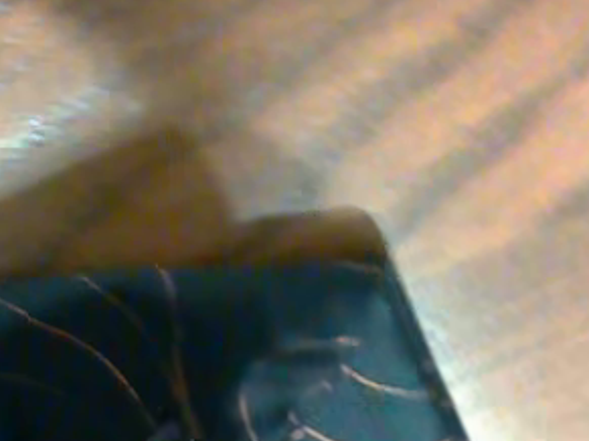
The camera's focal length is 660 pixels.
### Find the depth of the spot at 108,7. Roughly is fine.
It's 12 cm away.

### Find the depth of the spot at 539,427. Roughly is fine.
It's 17 cm away.

### Find the depth of the spot at 462,112. Roughly is fine.
It's 14 cm away.

### Find the depth of the spot at 173,61. Roughly is fine.
It's 12 cm away.

### Find the depth of the spot at 470,308. Roughly is fine.
It's 16 cm away.

### Find the depth of the spot at 498,25. Roughly is fine.
It's 13 cm away.

### Can you estimate how far the spot at 173,61 is from the spot at 476,257? Roughly is fine.
roughly 8 cm

### I need to know: is the spot at 476,257 over 20 cm from the camera?
no

